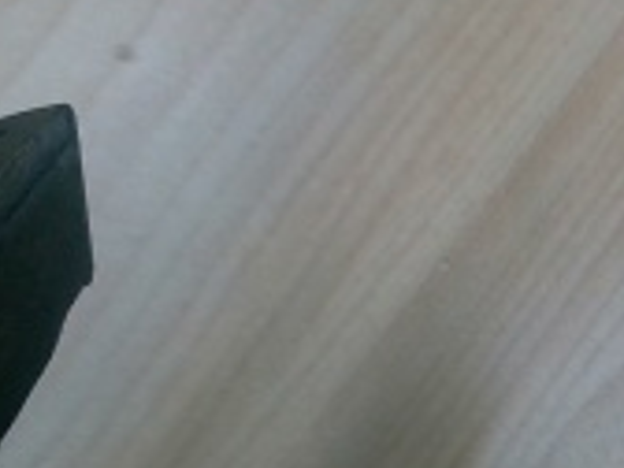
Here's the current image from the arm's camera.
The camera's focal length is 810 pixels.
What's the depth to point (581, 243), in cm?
Close to 15.1 cm.

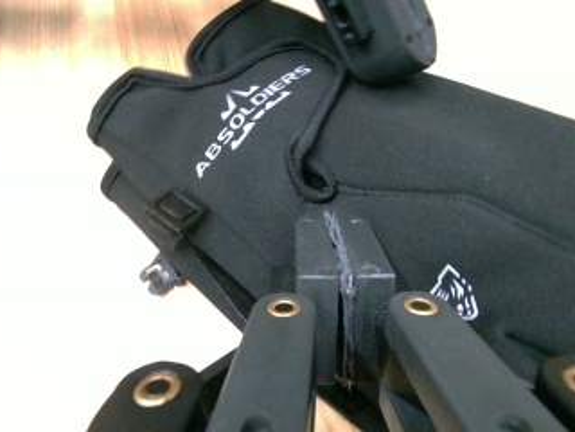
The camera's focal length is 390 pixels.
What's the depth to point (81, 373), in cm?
Close to 11.6 cm.

